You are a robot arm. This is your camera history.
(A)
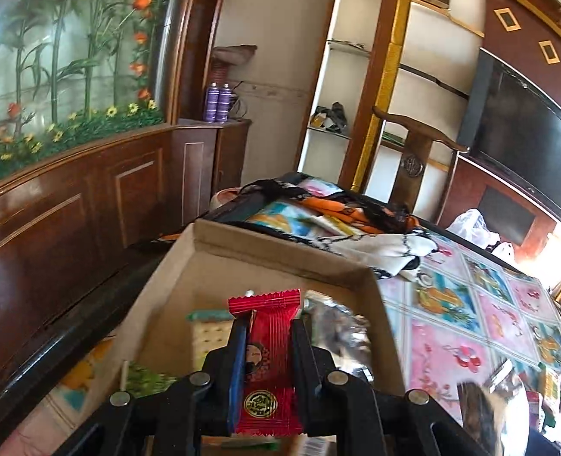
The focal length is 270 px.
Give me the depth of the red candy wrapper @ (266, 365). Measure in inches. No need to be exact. 4
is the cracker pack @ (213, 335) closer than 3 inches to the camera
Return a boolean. False
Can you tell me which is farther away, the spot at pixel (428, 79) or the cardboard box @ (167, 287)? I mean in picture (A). spot at pixel (428, 79)
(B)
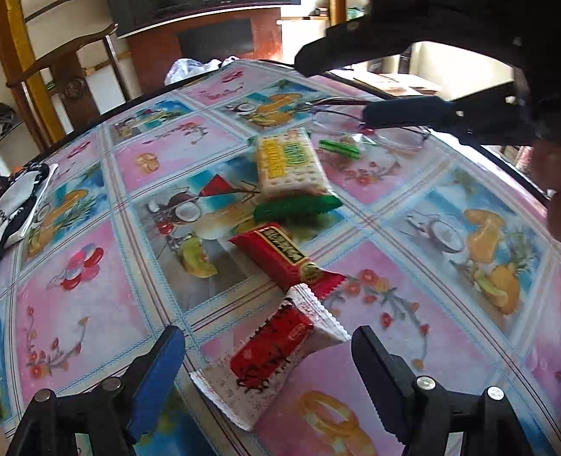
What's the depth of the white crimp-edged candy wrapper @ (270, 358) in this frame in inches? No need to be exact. 4
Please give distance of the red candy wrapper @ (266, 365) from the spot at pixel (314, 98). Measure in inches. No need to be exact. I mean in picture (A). 55
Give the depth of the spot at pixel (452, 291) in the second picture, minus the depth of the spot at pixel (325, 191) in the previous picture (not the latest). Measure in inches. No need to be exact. -15
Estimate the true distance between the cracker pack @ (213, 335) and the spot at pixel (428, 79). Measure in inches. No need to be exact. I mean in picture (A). 64
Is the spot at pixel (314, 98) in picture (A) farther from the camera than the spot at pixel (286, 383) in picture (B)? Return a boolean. True
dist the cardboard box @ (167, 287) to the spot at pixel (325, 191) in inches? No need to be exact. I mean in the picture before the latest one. 15
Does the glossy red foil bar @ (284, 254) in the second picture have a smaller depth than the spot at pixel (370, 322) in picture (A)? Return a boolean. True
